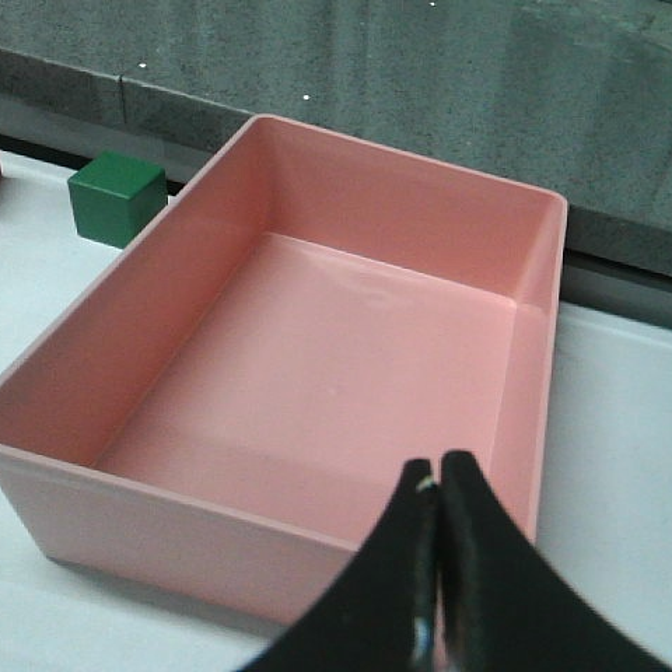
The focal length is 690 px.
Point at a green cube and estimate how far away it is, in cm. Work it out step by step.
Position in the image: (119, 189)
Edges: (102, 242), (127, 158)
Apparent size = √((127 - 102)² + (242 - 158)²) = 88 px
Real size ≈ 6.6 cm
Depth = focal length × real size / apparent size = 690 × 6.6 / 88 = 51.8 cm
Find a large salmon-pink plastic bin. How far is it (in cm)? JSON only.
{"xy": [333, 314], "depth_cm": 50.8}
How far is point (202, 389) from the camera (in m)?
0.43
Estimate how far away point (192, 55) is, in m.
0.57
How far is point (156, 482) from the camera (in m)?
0.38
